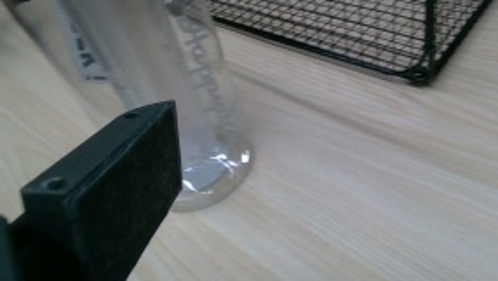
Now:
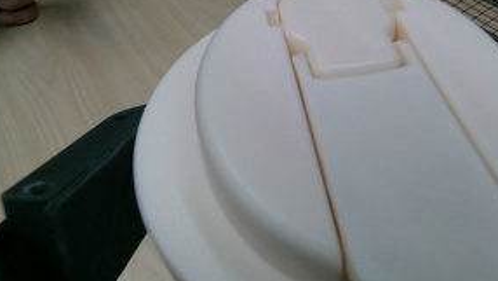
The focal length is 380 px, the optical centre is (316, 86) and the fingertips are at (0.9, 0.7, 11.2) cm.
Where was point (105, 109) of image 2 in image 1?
[12, 95]
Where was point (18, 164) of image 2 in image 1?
out of view
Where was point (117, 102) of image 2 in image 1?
[22, 88]
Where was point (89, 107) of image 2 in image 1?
out of view
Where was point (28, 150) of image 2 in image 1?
out of view
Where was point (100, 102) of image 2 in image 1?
[6, 91]
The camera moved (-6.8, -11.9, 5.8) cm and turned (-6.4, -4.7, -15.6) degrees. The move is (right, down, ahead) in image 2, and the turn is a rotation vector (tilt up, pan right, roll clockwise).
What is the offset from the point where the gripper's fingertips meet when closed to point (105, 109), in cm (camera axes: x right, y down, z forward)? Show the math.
In image 1: (12, 95)
Lens distortion: small
Without the rotation = (12, 95) rotated by (6.4, 4.7, 15.6) degrees = (70, -21)
Parallax in y = -21 - 109 = -130 px
Pixels from centre = -21 - 86 = -107 px
Depth = (focal length * move down - pixels from centre * move ahead) / parallax = (380 * (-11.9) - (-107) * 5.8) / (-130) = (-4522 - (-620.6)) / (-130) = -3901.4 / (-130) = 30.0 cm
Right of the camera = (x - centre x) * depth / focal length = (105 - 316) * 30.0 / 380 = -16.7 cm
Down from the camera = (y - centre y) * depth / focal length = (109 - 86) * 30.0 / 380 = 1.8 cm
From the fingertips = (right, down, depth) - fingertips = (-16.7, 1.8, 30.0) - (0.9, 0.7, 11.2) = (-17.6, 1.1, 18.8) cm
Would closing now pinch that exact spot? no
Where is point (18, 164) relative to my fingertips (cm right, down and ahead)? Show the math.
In image 1: out of view, so can't triangulate
Depth by eye: about 25.7 cm
Right of the camera: about -20.4 cm
Down from the camera: about 5.3 cm
From the fingertips = (right, down, depth) - fingertips = (-20.4, 5.3, 25.7) - (0.9, 0.7, 11.2) = (-21.3, 4.6, 14.5) cm
Would closing now pinch that exact spot? no
